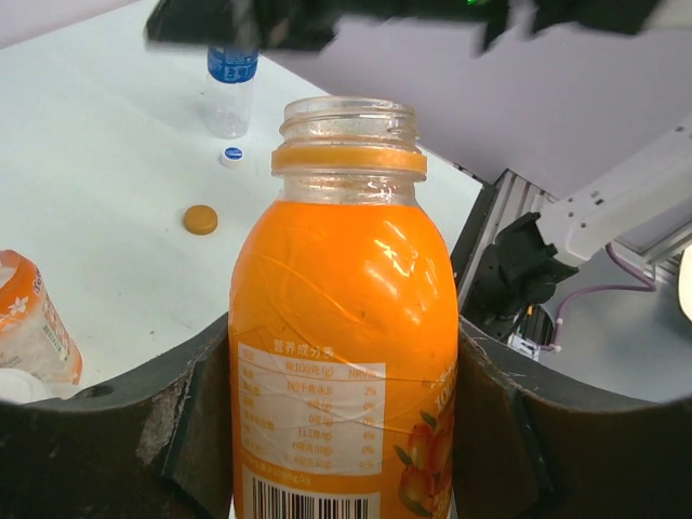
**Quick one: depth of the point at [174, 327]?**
Relative to the camera, the point at [174, 327] sits at a depth of 44 cm.

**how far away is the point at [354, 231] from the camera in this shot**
The z-distance from the camera to the point at [354, 231] is 9 cm.

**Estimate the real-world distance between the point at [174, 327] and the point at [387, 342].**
The distance separating the point at [174, 327] and the point at [387, 342] is roughly 41 cm.

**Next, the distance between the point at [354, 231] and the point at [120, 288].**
A straight line from the point at [354, 231] to the point at [120, 288] would be 44 cm long.

